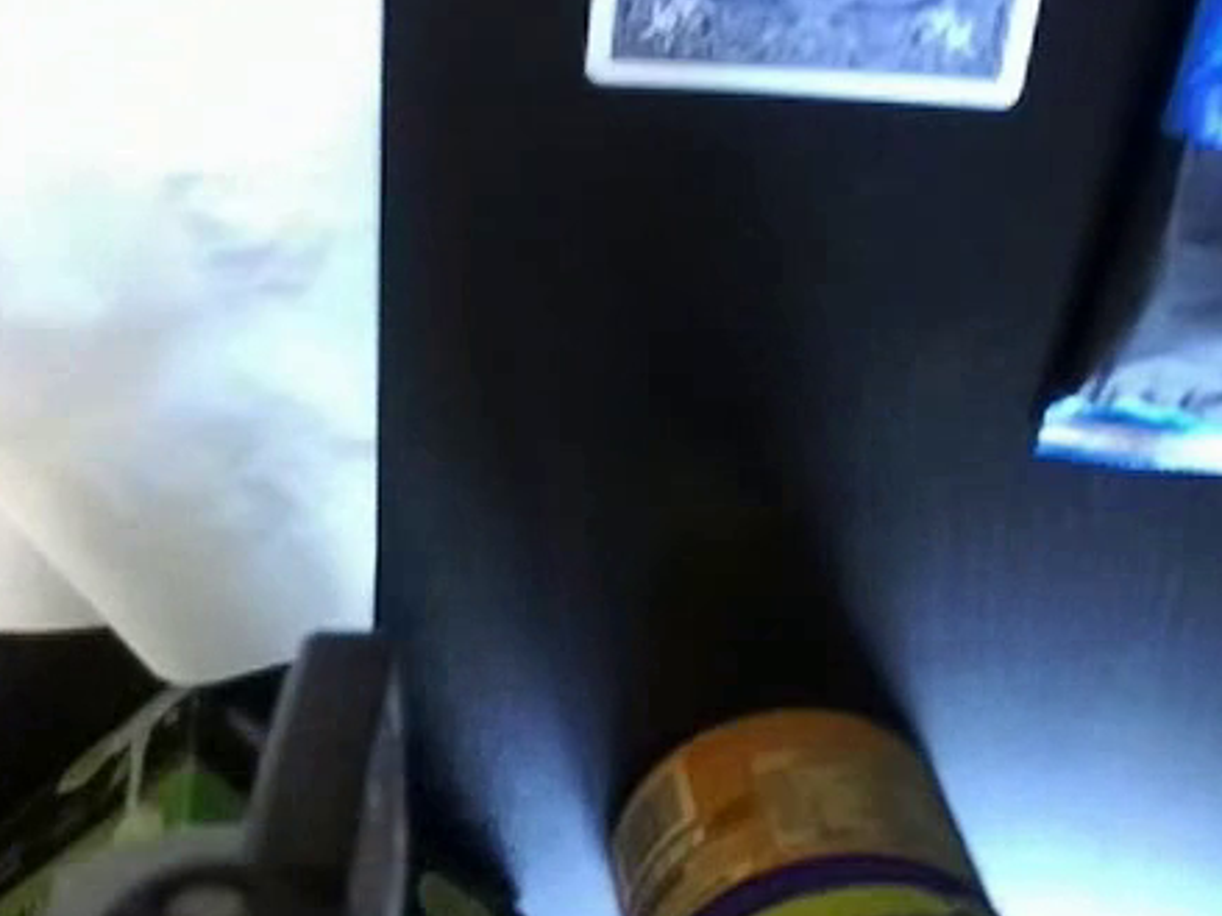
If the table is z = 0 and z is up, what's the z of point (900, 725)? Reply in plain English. Relative to the table, the height of point (900, 725) is 0.0cm.
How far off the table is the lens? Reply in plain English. The camera is 38.4cm above the table.
